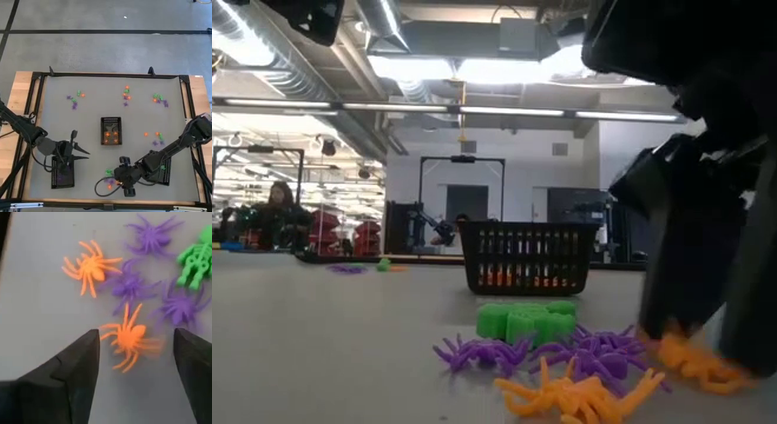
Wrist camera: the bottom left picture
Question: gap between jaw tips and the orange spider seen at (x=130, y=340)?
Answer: 8mm

